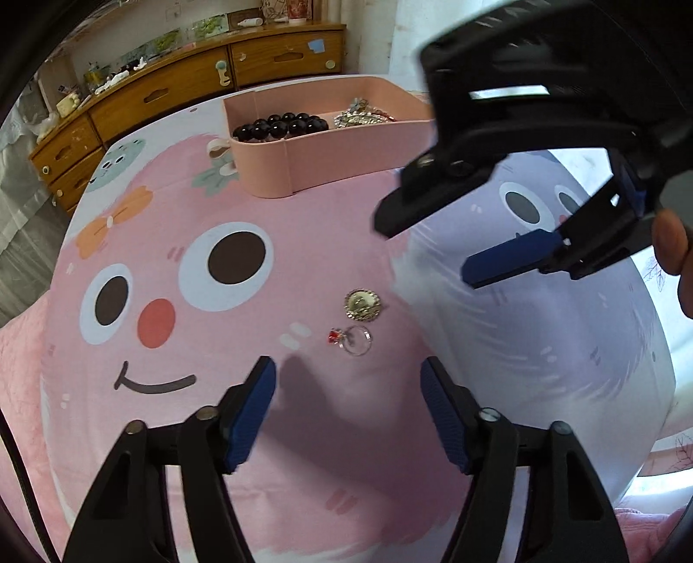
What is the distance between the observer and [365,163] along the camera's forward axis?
19.3cm

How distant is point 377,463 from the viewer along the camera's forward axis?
113mm

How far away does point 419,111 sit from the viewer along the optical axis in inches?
8.10

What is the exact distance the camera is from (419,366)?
13.6 cm

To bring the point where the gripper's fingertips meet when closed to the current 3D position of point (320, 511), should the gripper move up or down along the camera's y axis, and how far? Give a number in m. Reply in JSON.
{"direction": "down", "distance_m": 0.074}

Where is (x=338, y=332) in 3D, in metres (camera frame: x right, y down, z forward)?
(-0.003, 0.021, 0.144)

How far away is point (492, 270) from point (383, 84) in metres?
0.249

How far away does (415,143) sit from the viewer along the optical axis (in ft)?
0.630

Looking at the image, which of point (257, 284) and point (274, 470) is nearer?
point (274, 470)

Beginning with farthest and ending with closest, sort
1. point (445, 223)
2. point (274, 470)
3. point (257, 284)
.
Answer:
point (445, 223) → point (257, 284) → point (274, 470)

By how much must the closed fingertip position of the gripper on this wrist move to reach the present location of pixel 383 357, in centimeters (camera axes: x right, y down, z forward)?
(2.1, -0.1, 0.7)

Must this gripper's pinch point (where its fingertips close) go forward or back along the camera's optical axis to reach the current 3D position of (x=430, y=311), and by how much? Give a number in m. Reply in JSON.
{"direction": "forward", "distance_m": 0.020}

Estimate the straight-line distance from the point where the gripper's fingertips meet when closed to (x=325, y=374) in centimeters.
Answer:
1.2

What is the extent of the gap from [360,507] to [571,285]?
0.737 ft

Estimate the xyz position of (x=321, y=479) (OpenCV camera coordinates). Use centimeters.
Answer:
(-1.1, 9.2, 10.8)

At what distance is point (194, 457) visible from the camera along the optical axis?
5.2 centimetres

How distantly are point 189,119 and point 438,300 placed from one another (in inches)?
15.56

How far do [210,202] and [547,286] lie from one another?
0.276 meters

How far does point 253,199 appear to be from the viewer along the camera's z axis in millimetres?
189

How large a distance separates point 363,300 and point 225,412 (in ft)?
0.324

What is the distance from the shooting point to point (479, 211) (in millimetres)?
192

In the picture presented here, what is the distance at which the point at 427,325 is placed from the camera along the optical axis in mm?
147

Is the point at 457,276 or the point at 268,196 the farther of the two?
the point at 268,196

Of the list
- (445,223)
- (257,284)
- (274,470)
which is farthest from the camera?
(445,223)

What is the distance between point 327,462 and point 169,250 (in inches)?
6.94

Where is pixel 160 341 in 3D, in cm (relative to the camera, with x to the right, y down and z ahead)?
(-11.5, 2.9, 13.6)

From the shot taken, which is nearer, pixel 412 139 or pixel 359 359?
pixel 359 359
